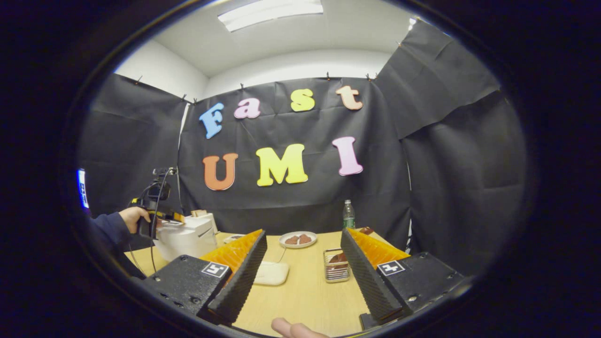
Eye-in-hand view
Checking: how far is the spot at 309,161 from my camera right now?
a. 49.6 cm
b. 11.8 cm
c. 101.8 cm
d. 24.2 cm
c. 101.8 cm
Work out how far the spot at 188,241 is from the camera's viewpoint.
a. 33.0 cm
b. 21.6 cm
a. 33.0 cm
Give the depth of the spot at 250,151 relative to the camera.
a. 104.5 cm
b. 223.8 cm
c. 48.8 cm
a. 104.5 cm
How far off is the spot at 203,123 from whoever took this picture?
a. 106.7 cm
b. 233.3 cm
a. 106.7 cm
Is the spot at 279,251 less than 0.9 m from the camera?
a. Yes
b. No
a. Yes
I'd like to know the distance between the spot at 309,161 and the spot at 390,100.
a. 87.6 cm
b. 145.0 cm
a. 87.6 cm
